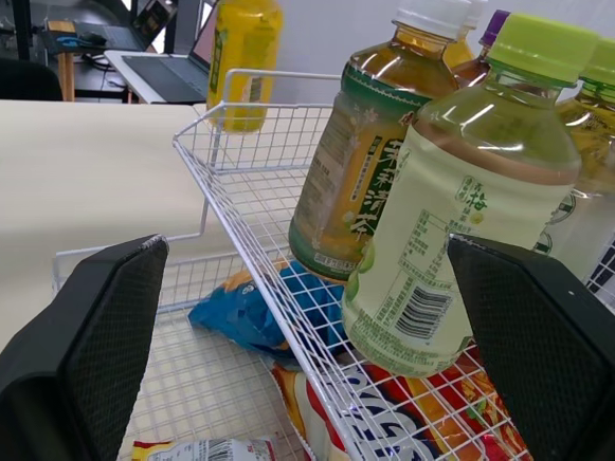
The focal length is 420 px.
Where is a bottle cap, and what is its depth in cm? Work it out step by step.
Pixel: (437, 12)
Endpoints: (401, 1), (463, 21)
Apparent size = sqrt((463 - 401)**2 + (21 - 1)**2) = 65 px
True size ~ 2.7 cm
Distance from the camera = focal length * true size / apparent size = 420 * 2.7 / 65 = 17.4 cm
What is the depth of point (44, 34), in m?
1.497
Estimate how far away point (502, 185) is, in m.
0.136
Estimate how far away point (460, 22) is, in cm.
17.4
